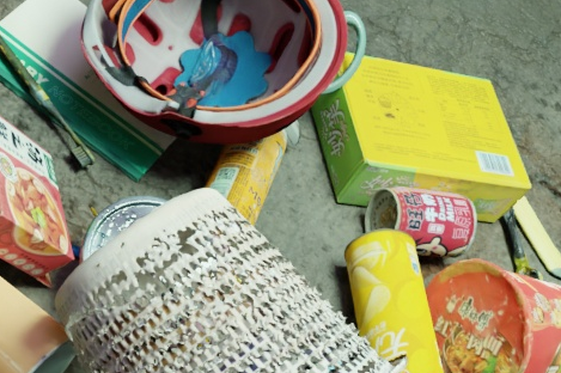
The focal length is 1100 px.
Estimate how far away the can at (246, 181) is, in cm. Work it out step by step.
Opposite edges: (294, 126), (249, 221)
True size across the line of sight ≈ 10.1 cm
Apparent size = √((294 - 249)² + (221 - 126)²) = 105 px
Distance = focal length × true size / apparent size = 1100 × 10.1 / 105 = 105.8 cm
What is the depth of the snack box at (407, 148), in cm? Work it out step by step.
Opposite edges: (313, 123), (518, 149)
True size across the line of sight ≈ 22.2 cm
Apparent size = √((518 - 313)² + (149 - 123)²) = 207 px
Distance = focal length × true size / apparent size = 1100 × 22.2 / 207 = 118.0 cm
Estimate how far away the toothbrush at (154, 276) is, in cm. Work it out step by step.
Opposite edges: (57, 293), (251, 252)
True size across the line of sight ≈ 17.7 cm
Apparent size = √((251 - 57)² + (293 - 252)²) = 198 px
Distance = focal length × true size / apparent size = 1100 × 17.7 / 198 = 98.3 cm
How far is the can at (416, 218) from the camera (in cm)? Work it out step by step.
Opposite edges: (364, 214), (475, 228)
True size across the line of sight ≈ 11.3 cm
Apparent size = √((475 - 364)² + (228 - 214)²) = 112 px
Distance = focal length × true size / apparent size = 1100 × 11.3 / 112 = 111.0 cm
